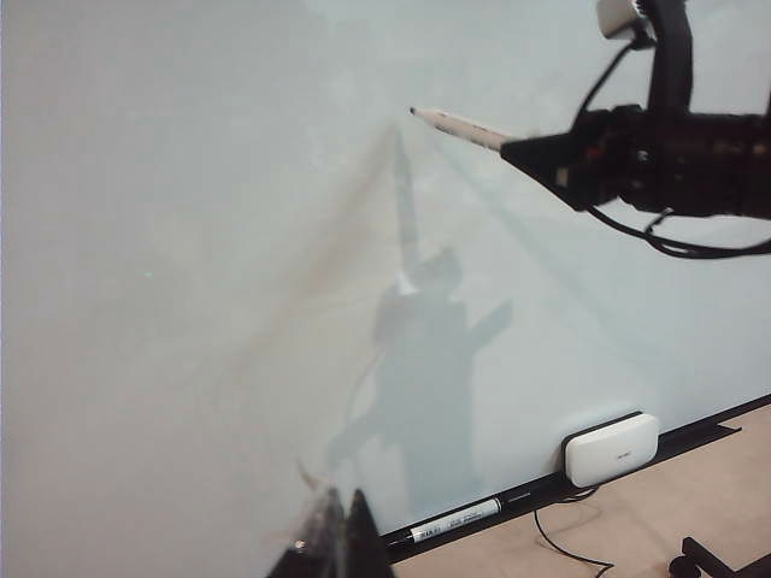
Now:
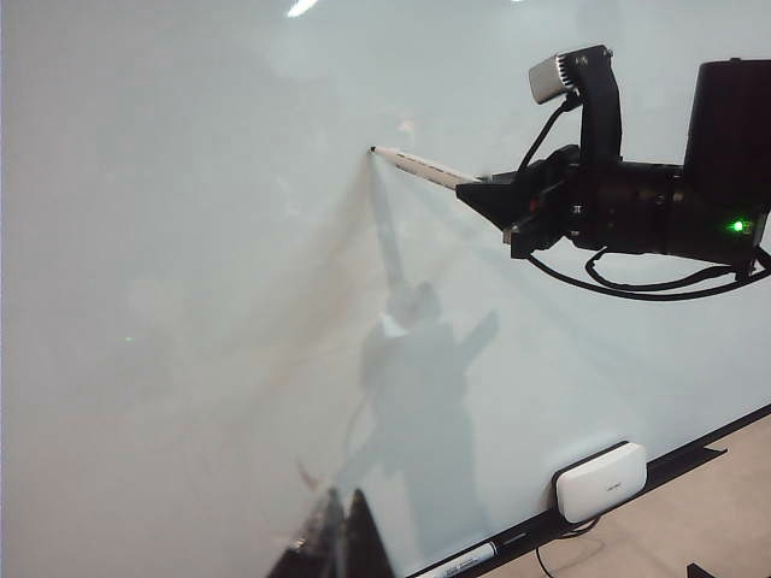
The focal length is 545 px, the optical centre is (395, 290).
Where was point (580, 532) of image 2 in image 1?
[579, 498]
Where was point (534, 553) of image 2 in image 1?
[532, 514]
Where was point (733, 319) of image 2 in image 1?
[763, 297]
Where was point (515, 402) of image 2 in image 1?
[532, 364]
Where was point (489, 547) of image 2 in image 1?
[494, 503]
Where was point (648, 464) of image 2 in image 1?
[660, 436]
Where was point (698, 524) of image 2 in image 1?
[698, 500]
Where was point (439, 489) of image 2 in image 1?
[449, 443]
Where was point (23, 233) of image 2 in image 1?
[48, 152]
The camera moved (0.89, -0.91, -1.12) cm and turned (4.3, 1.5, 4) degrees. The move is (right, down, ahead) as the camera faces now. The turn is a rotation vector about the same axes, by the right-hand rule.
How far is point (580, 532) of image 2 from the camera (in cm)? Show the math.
Match in image 1: (579, 498)
Lens distortion: small
Without the rotation = (579, 498) rotated by (-4.3, -1.5, -4) degrees = (584, 531)
Disparity in x = 584 - 580 = 4 px, too small to triangulate
Estimated depth ~ 155.5 cm
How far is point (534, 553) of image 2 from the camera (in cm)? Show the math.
Match in image 1: (532, 514)
Lens distortion: small
Without the rotation = (532, 514) rotated by (-4.3, -1.5, -4) degrees = (538, 552)
Disparity in x = 538 - 534 = 4 px, too small to triangulate
Estimated depth ~ 150.2 cm
